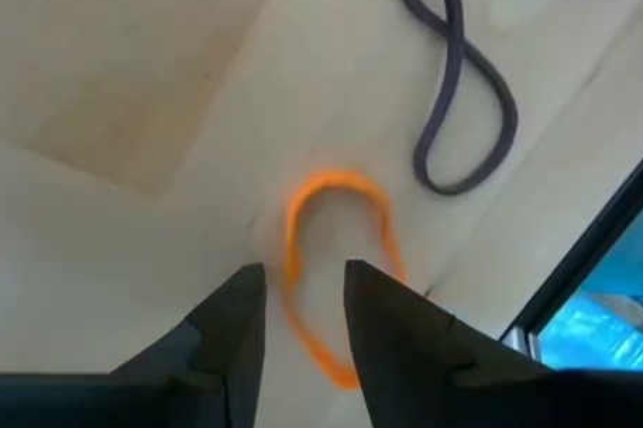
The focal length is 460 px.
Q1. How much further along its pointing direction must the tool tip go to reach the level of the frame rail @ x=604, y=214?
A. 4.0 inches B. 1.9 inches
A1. B

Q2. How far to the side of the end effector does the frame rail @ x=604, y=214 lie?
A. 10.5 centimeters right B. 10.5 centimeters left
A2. A

